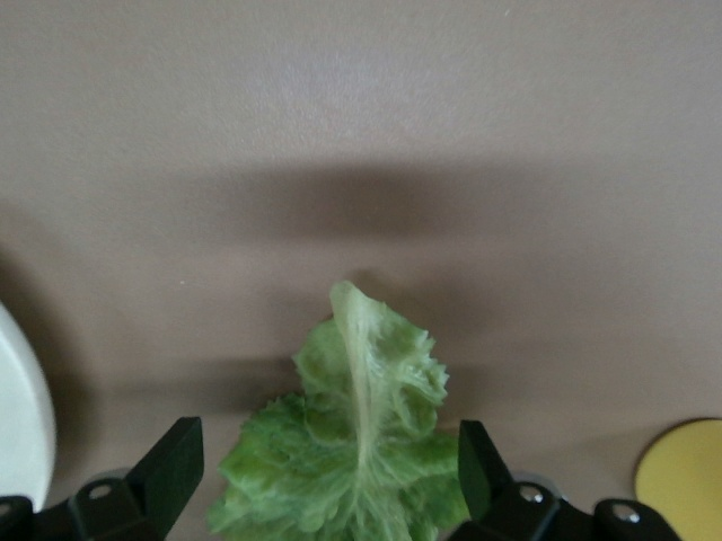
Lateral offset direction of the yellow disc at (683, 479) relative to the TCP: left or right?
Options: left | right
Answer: right
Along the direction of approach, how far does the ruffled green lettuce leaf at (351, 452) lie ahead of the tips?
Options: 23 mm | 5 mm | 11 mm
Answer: 23 mm
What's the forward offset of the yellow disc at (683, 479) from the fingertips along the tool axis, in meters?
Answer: 0.016 m.
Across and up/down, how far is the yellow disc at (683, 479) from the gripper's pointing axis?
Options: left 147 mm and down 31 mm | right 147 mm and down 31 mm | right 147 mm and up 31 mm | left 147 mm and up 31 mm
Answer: right 147 mm and down 31 mm
